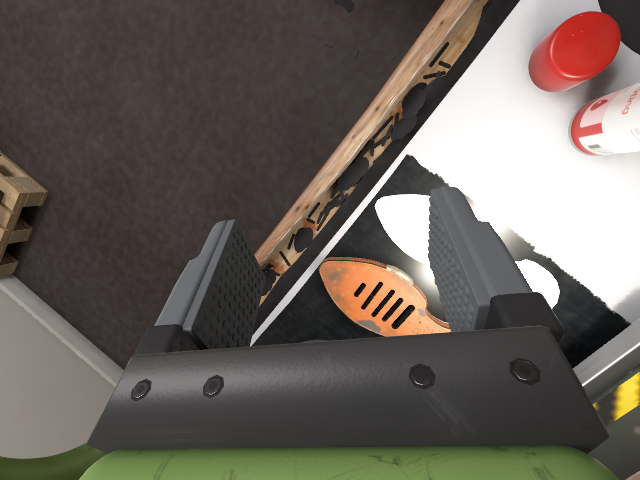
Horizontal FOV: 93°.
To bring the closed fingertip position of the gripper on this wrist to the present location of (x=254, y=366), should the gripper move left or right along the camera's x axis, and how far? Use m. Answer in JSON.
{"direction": "left", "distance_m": 0.021}

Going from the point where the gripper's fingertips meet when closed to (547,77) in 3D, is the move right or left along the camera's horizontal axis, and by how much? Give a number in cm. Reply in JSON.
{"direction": "right", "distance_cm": 24.1}

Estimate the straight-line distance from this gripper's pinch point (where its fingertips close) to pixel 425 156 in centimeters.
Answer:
31.7

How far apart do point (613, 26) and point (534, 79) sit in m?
0.07

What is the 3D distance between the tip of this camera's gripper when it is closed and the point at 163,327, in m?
0.07

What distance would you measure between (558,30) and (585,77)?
55 mm

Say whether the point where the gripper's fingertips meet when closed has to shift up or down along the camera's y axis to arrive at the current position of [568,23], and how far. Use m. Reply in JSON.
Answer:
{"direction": "up", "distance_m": 0.217}

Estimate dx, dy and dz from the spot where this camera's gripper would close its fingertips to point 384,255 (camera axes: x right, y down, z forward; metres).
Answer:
(0.085, 0.022, 0.302)

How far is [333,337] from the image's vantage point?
0.47 m

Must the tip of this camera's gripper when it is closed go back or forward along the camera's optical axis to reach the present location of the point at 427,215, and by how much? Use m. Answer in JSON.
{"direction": "forward", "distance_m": 0.281}

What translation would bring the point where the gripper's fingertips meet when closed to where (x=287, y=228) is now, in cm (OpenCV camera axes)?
(-5.5, -1.7, 32.1)

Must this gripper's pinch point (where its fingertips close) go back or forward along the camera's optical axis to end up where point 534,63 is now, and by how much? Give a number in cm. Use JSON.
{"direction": "forward", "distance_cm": 21.0}

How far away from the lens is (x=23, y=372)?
1565mm

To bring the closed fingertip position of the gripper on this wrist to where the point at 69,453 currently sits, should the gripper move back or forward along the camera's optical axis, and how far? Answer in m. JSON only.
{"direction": "forward", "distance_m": 0.128}

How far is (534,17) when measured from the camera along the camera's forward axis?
0.34m

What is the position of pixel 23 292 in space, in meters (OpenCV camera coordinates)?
(-1.820, 0.322, 1.861)

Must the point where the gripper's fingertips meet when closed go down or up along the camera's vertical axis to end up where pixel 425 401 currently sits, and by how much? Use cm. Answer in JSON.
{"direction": "down", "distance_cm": 2.9}

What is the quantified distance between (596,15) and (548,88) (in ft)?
0.23

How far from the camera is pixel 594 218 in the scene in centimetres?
37.2

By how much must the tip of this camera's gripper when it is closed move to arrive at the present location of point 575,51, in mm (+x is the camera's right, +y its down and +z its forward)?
(252, -191, 176)
